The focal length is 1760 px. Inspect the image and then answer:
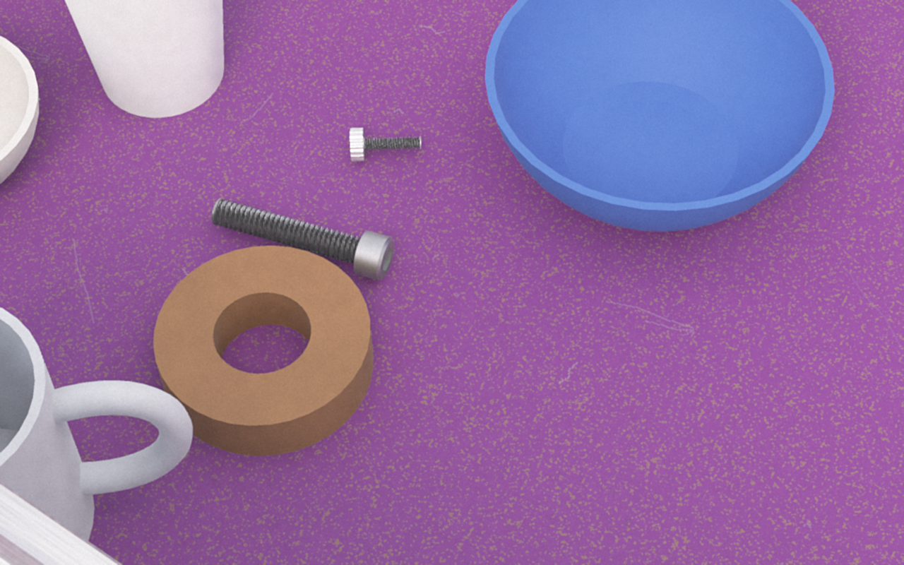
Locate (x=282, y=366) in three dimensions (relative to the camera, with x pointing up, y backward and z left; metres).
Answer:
(-0.028, -0.586, 0.056)

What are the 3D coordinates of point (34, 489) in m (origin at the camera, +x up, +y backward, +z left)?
(-0.059, -0.500, 0.119)

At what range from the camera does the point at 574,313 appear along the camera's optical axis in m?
0.597

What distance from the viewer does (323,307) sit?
57.7 cm

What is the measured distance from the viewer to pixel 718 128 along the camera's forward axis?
25.12 inches

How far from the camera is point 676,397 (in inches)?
22.70

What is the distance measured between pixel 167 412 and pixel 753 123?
245mm

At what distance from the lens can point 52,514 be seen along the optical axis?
0.517 meters

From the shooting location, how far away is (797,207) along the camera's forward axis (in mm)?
621

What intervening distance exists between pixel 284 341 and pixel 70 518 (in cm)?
10.0

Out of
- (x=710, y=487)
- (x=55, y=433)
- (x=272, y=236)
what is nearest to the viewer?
(x=55, y=433)

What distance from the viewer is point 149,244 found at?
617mm

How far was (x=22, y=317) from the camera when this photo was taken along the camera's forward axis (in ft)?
1.967

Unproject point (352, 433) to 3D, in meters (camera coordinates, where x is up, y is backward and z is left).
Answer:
(-0.049, -0.570, 0.032)

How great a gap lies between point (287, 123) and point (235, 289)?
0.092 meters

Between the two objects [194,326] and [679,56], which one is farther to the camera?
[679,56]

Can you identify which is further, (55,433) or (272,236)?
(272,236)

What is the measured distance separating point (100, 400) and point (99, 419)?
0.076 meters

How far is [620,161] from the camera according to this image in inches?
24.81

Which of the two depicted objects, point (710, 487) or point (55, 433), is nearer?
point (55, 433)

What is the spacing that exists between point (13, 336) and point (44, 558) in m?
0.226

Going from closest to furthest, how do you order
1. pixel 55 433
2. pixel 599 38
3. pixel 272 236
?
pixel 55 433 → pixel 272 236 → pixel 599 38

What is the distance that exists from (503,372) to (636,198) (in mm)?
85
